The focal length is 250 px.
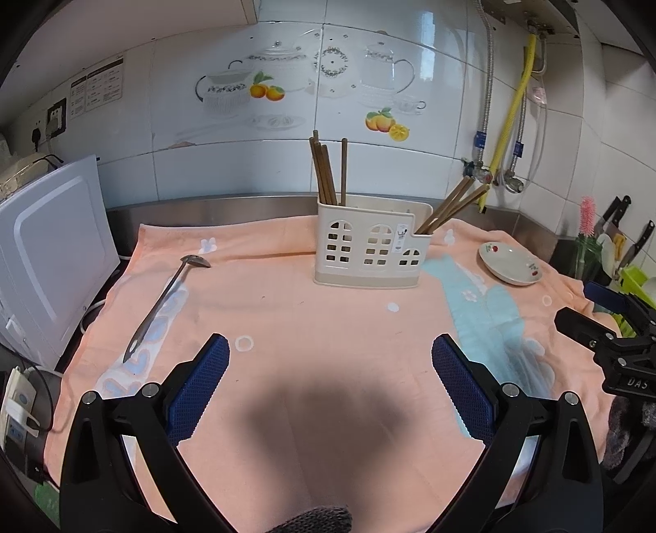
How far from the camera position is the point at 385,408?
9.66 inches

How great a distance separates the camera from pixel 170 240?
444mm

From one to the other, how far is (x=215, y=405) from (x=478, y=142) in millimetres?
686

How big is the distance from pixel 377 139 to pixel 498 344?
442mm

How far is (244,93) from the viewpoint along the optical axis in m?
0.363

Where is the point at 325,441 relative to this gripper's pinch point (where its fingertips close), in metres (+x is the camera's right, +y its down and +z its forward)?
(-0.005, 0.143, 0.079)

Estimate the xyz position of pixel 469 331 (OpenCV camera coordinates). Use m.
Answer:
(0.224, 0.108, 0.354)

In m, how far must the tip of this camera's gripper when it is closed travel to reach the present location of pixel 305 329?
0.221

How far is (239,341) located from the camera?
12.19 inches

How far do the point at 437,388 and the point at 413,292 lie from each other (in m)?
0.199

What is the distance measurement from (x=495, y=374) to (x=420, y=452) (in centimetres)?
16.8

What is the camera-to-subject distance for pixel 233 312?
0.351 metres

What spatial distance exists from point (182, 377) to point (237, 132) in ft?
1.501

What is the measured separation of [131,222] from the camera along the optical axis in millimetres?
415

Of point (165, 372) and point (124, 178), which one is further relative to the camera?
point (124, 178)

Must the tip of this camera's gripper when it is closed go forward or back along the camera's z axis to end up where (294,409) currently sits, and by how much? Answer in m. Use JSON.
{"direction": "forward", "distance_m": 0.108}

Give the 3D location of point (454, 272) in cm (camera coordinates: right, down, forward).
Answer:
(27.2, 1.6, 50.5)

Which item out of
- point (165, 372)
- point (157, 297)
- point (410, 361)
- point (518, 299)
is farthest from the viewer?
point (518, 299)

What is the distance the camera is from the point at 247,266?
1.479 feet

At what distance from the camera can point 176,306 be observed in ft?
1.077

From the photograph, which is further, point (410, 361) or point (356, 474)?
point (410, 361)

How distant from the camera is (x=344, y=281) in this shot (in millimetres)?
428

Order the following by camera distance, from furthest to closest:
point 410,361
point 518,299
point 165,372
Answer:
point 518,299 > point 410,361 > point 165,372

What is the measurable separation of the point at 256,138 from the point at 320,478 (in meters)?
0.517

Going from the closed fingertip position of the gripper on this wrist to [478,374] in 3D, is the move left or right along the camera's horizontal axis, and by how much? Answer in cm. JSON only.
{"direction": "right", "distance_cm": 5.2}

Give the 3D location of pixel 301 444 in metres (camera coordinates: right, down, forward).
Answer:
(-0.028, 0.178, 0.204)

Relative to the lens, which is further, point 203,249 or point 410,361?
point 203,249
